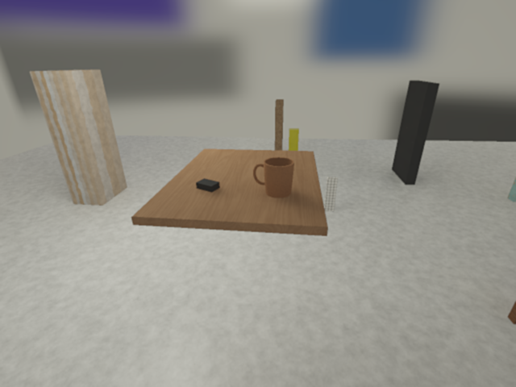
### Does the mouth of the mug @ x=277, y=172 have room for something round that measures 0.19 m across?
Nope.

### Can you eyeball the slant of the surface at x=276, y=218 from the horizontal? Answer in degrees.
0

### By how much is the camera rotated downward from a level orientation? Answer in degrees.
25

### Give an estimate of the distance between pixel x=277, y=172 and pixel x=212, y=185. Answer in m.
0.23

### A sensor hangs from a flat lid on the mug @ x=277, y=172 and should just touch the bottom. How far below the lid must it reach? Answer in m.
0.10

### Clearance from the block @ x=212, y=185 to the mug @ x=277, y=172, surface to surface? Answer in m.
0.12

